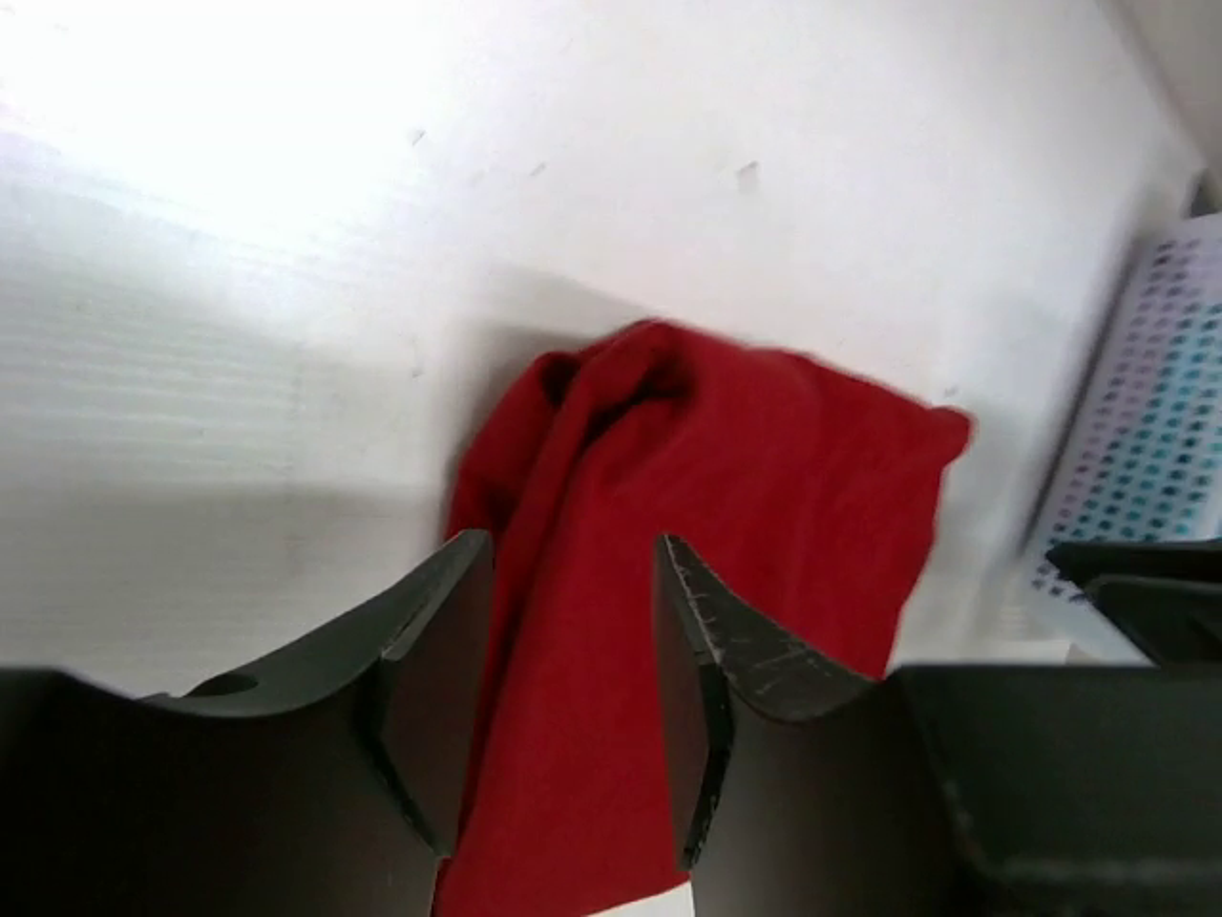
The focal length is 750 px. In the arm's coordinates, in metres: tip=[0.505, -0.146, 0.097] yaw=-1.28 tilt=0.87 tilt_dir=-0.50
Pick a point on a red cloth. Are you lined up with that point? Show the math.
Red cloth: at (795, 469)
Spot straight below the gripper: (389, 456)
Offset right in the picture ≈ 0.159 m
Offset up in the picture ≈ -0.032 m
Picture right, in the arm's axes = (cos(yaw), sin(yaw)) = (cos(-1.28), sin(-1.28)) = (0.287, -0.958)
Picture up, in the arm's axes = (-sin(yaw), cos(yaw)) = (0.958, 0.287)
Move = offset right × picture right + offset up × picture up = 0.159 × (0.287, -0.958) + (-0.032) × (0.958, 0.287) = (0.015, -0.162) m
New position = tip + move = (0.505, -0.146) + (0.015, -0.162) = (0.520, -0.308) m
Distance to move = √(0.015² + (-0.162)²) = 0.163 m
Lined up (within 0.02 m)? 0.163 ≥ 0.02, so no
